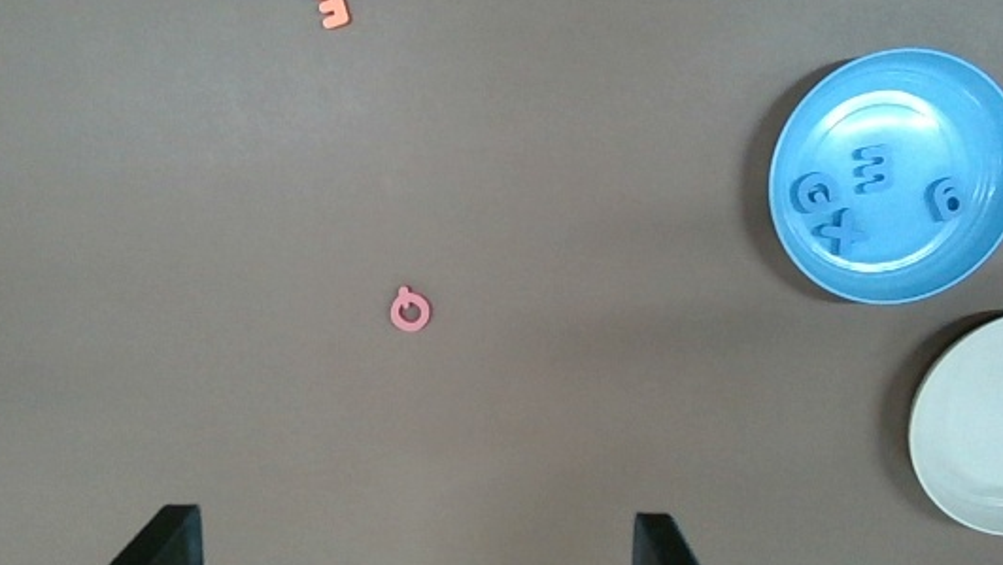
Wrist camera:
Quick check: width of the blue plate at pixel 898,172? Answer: around 0.199 meters
